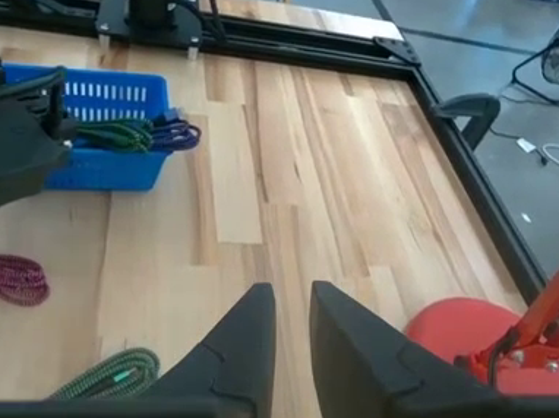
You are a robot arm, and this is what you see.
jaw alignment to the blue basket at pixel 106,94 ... 153 mm to the left, 9 mm up
